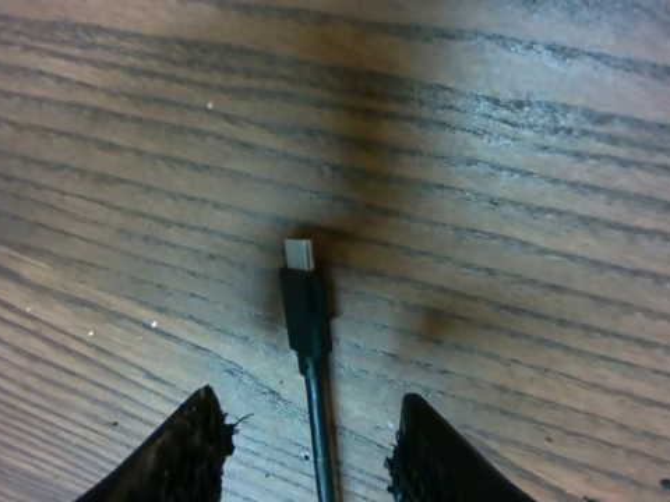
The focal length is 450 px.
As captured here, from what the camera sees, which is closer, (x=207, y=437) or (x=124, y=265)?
(x=207, y=437)

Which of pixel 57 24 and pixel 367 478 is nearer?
pixel 57 24

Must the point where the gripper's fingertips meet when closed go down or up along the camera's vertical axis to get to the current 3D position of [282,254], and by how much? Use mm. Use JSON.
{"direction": "up", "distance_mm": 34}

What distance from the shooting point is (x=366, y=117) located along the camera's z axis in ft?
0.31

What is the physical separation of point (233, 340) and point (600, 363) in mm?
87

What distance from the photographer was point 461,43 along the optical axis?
0.09 m

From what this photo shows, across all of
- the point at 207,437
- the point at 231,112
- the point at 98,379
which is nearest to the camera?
the point at 207,437

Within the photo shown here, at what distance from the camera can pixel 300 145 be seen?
98 mm

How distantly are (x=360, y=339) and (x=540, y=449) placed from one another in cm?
5.3

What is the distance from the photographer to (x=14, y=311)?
11.8 cm

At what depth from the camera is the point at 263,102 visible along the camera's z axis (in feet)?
0.32

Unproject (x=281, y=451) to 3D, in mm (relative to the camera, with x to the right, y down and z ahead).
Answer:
(-15, 54, 122)

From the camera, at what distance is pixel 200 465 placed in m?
0.07

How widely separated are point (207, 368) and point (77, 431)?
48mm

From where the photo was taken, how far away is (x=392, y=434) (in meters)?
0.12

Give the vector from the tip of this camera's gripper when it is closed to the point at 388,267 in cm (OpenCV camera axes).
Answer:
(1.6, -3.1, 0.9)

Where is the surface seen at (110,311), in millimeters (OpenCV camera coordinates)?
(-58, 16, 115)

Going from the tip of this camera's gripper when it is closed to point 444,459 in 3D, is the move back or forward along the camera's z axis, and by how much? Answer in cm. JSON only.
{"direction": "back", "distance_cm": 3.0}

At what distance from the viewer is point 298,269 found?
0.333 feet

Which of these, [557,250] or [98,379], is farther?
[98,379]

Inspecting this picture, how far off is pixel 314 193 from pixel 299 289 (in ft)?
0.07

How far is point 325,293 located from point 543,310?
49 millimetres

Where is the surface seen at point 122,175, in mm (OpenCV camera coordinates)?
(-50, -18, 104)

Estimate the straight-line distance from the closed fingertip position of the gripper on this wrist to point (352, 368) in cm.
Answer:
2.0

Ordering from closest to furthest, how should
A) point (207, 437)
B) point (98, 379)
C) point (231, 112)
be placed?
point (207, 437), point (231, 112), point (98, 379)

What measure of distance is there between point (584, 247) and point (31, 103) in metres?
0.13

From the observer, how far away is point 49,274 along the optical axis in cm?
11.3
